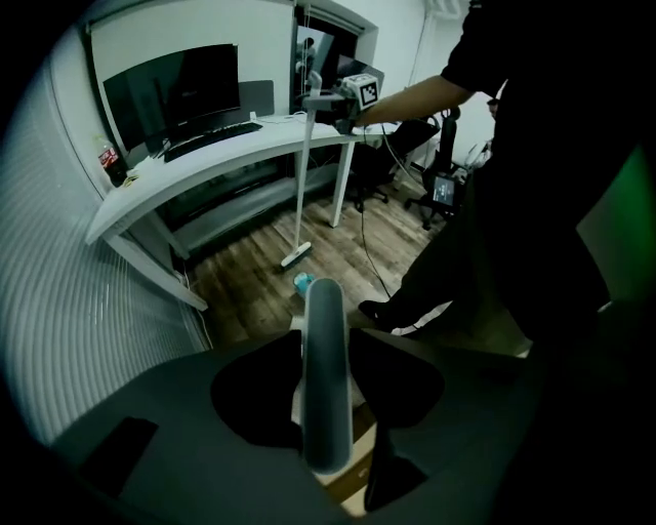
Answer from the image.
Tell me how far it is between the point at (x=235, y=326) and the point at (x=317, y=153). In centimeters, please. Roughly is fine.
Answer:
172
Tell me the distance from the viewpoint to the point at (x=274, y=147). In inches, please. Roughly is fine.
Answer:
19
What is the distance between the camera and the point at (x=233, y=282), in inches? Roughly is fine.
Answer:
36
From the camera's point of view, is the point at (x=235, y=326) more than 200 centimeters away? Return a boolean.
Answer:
false
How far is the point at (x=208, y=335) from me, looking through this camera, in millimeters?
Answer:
704
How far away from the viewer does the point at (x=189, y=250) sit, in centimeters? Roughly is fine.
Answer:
96
